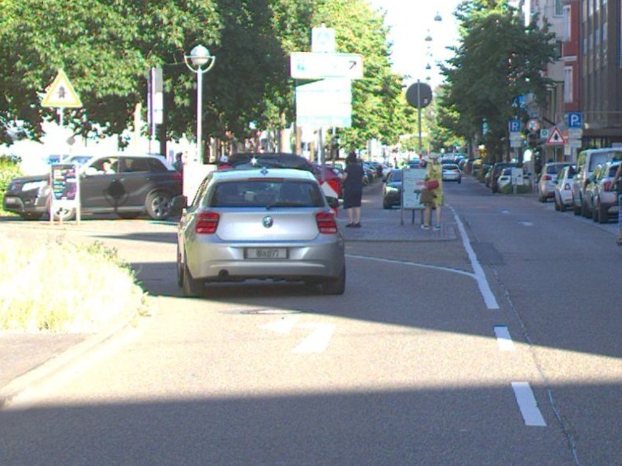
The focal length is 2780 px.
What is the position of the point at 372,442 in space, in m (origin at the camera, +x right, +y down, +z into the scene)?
(0.33, 1.10, 14.71)

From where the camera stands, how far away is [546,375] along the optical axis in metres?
19.0

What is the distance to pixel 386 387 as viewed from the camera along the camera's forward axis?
713 inches

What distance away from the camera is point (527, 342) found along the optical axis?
22002mm

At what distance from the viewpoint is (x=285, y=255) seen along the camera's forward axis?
29345 mm

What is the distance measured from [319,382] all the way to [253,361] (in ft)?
6.14

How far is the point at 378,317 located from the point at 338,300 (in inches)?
118

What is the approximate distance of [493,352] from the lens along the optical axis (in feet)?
69.4

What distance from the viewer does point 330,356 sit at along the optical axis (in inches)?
826

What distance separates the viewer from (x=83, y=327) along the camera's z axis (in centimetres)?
2364

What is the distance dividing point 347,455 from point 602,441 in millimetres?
1616

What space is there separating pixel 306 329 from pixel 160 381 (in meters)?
5.51

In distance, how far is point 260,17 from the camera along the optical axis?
3042 inches

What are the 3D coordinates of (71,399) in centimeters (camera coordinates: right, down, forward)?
(-149, 103, 1748)

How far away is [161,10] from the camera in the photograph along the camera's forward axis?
73274 millimetres

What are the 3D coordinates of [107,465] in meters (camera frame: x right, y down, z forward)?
(-0.99, 1.13, 13.65)

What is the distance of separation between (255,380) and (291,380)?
251 millimetres
